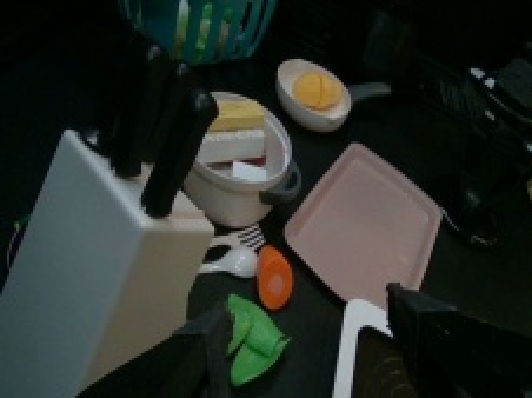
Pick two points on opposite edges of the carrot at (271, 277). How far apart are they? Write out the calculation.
Physical span ≈ 3.9 cm
Opposite edges: (255, 277), (293, 277)
Span in pixels = 293 − 255 = 38 px
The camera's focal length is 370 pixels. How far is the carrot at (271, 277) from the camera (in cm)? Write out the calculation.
Depth = focal length × physical span ÷ span in pixels = 370 × 3.9 ÷ 38 = 38.0 cm
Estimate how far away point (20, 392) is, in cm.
23.6
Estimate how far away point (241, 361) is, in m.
0.326
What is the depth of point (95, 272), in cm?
21.0
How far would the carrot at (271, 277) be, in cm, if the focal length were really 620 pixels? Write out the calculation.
Depth = focal length × physical span ÷ span in pixels = 620 × 3.9 ÷ 38 = 63.6 cm
